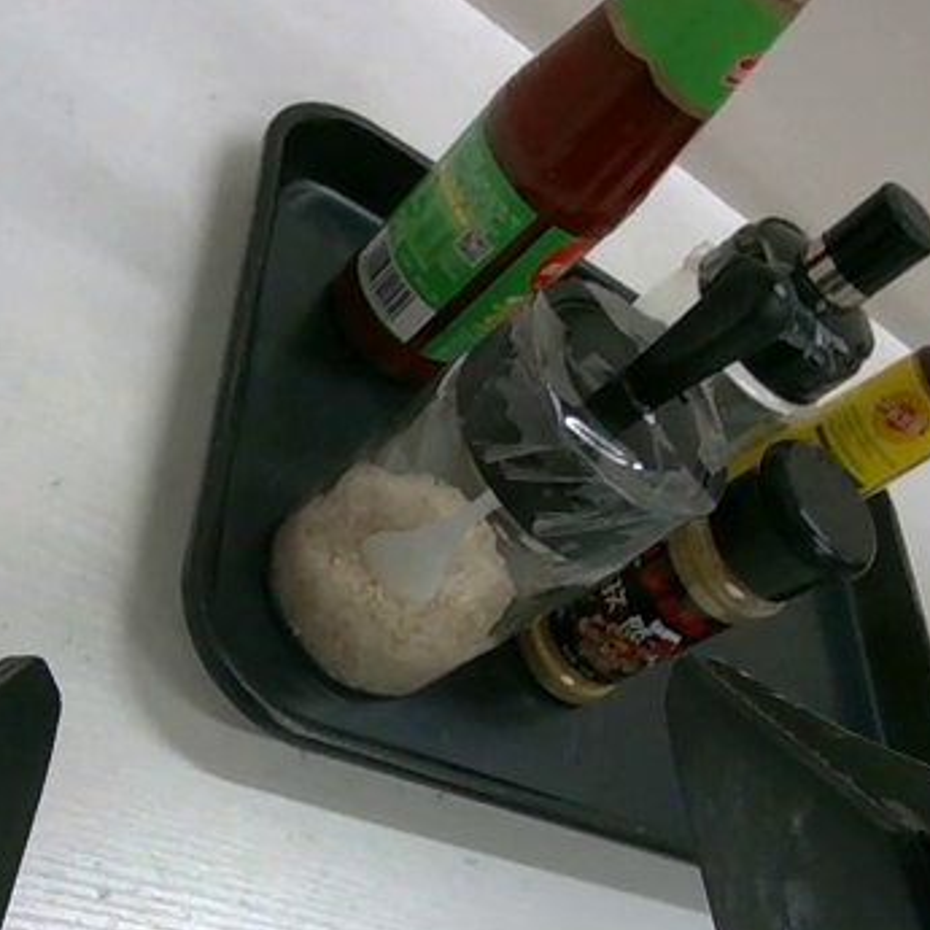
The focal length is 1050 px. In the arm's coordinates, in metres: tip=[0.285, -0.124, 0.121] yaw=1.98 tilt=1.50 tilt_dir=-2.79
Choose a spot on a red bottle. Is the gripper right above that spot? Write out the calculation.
Red bottle: at (599, 117)
Going straight down, the gripper lands at: (60, 879)
Error right in the image ≈ 0.067 m
Error up in the image ≈ 0.185 m
Image right, in the arm's axes = (cos(yaw), sin(yaw)) = (cos(1.98), sin(1.98)) = (-0.398, 0.917)
Image up, in the arm's axes = (-sin(yaw), cos(yaw)) = (-0.917, -0.398)
Move = error right × image right + error up × image up = 0.067 × (-0.398, 0.917) + 0.185 × (-0.917, -0.398) = (-0.196, -0.012) m
Target = tip + move = (0.285, -0.124) + (-0.196, -0.012) = (0.089, -0.136) m
Distance to move = √((-0.196)² + (-0.012)²) = 0.196 m
Lined up (within 0.02 m)? 0.196 ≥ 0.02, so no
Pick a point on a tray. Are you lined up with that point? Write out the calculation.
Tray: at (850, 656)
Going straight down, the gripper lands at: (60, 879)
Error right in the image ≈ 0.330 m
Error up in the image ≈ 0.158 m
Image right, in the arm's axes = (cos(yaw), sin(yaw)) = (cos(1.98), sin(1.98)) = (-0.398, 0.917)
Image up, in the arm's axes = (-sin(yaw), cos(yaw)) = (-0.917, -0.398)
Move = error right × image right + error up × image up = 0.330 × (-0.398, 0.917) + 0.158 × (-0.917, -0.398) = (-0.276, 0.240) m
Target = tip + move = (0.285, -0.124) + (-0.276, 0.240) = (0.009, 0.116) m
Distance to move = √((-0.276)² + 0.240²) = 0.366 m
Lined up (within 0.02 m)? 0.366 ≥ 0.02, so no
